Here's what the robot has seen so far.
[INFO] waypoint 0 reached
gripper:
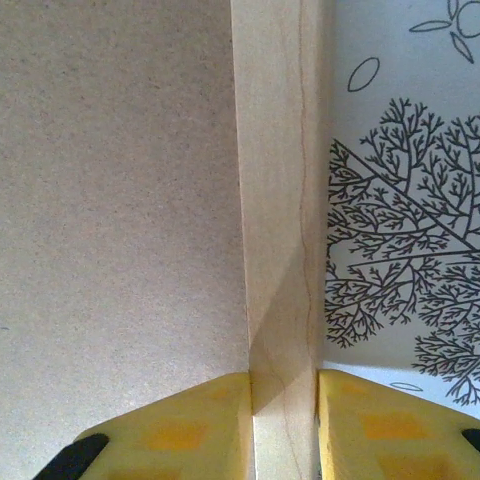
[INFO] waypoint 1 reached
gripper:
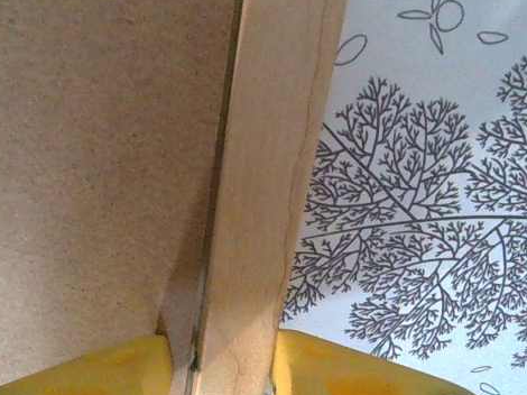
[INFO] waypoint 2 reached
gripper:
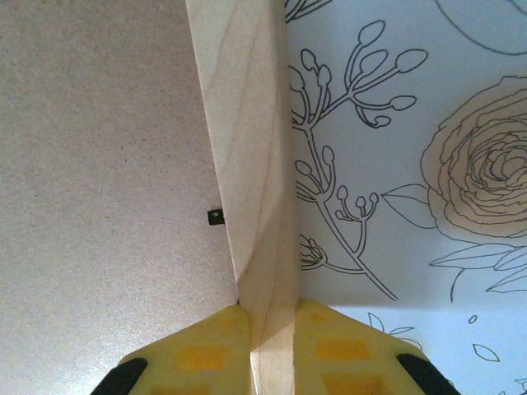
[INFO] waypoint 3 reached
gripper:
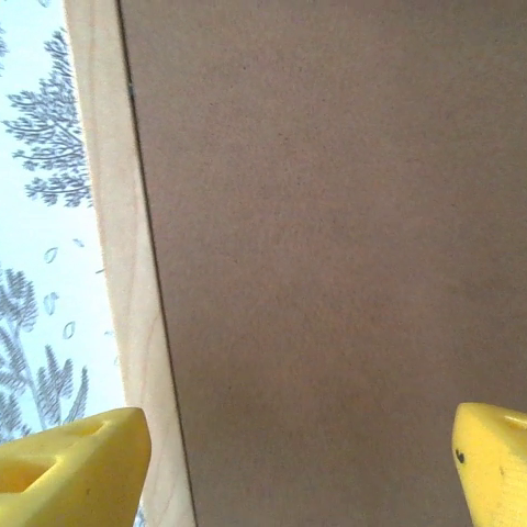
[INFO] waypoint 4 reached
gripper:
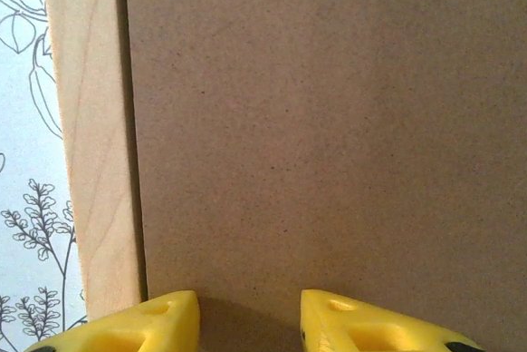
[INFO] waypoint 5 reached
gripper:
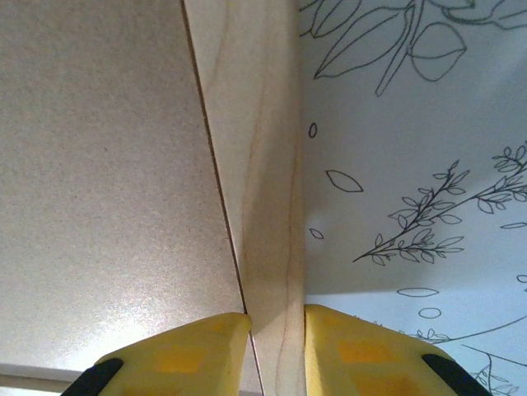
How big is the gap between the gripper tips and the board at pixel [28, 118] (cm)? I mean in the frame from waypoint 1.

about 6.0 cm

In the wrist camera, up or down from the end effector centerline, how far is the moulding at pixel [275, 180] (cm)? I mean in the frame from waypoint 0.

up: 4.9 cm

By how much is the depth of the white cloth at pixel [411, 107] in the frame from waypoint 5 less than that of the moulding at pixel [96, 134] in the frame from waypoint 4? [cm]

2.0 cm

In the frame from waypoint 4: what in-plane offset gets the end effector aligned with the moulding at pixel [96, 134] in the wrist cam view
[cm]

left: 3.6 cm, up: 4.4 cm

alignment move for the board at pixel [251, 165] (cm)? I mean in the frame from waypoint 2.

left: 0.5 cm, up: 4.6 cm

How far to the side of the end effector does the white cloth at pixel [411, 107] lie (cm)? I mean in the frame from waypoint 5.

right: 2.8 cm

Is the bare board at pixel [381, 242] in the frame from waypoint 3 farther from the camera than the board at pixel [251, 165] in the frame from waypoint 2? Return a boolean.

true

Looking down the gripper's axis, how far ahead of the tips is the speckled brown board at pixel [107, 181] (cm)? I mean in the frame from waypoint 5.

about 0.5 cm

